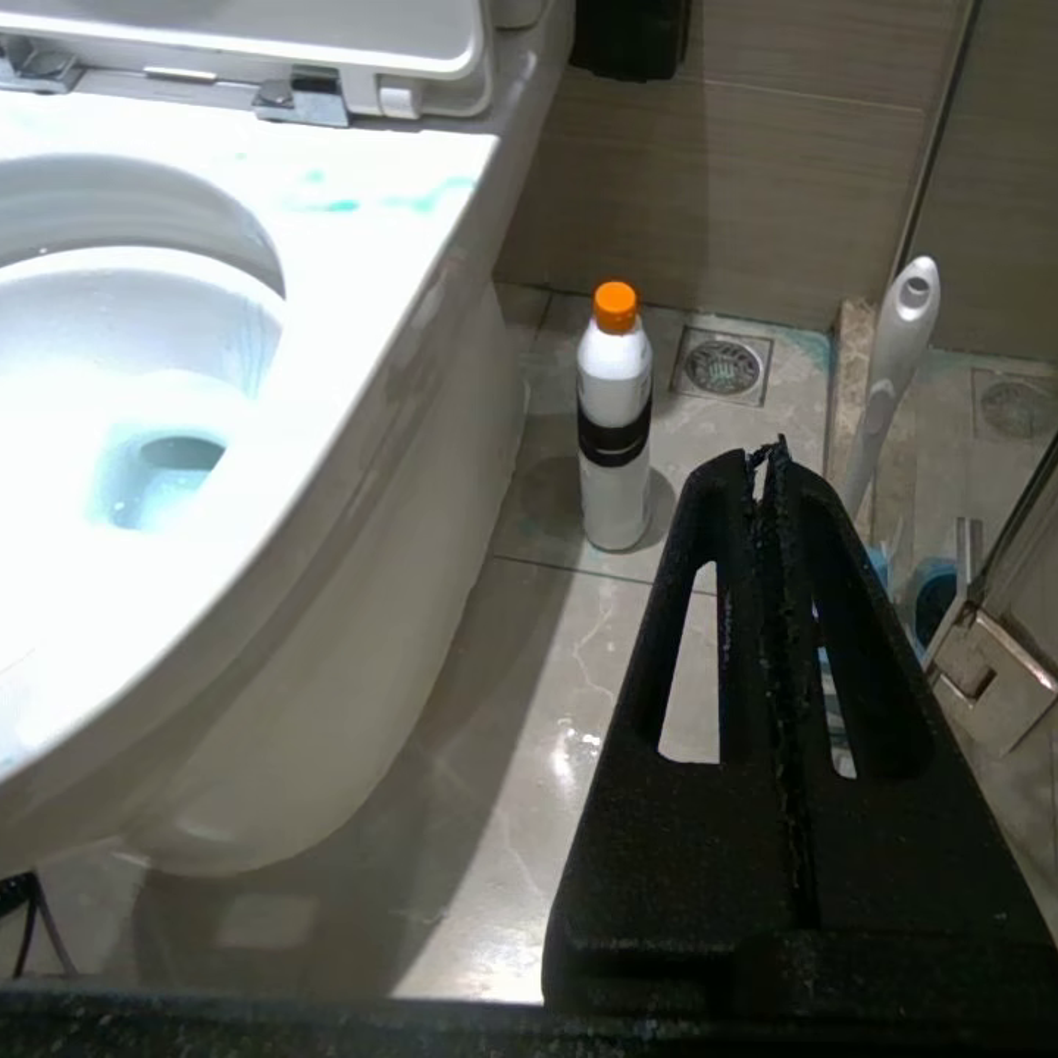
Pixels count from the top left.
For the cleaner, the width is 2.4 inches.
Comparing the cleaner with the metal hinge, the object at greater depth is the cleaner.
